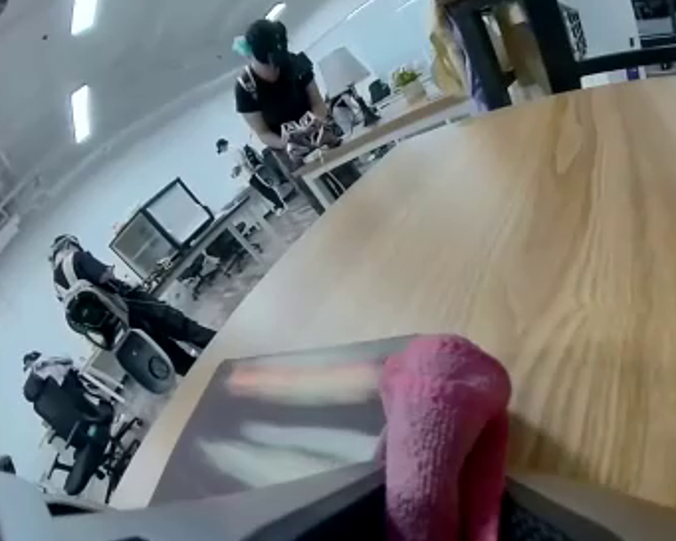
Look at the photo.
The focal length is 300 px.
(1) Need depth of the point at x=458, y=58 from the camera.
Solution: Maybe 0.568 m.
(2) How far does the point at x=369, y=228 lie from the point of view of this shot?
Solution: That's 0.336 m.
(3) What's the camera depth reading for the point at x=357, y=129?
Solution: Estimated at 1.384 m.
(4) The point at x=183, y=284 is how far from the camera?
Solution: 4.700 m, roughly.
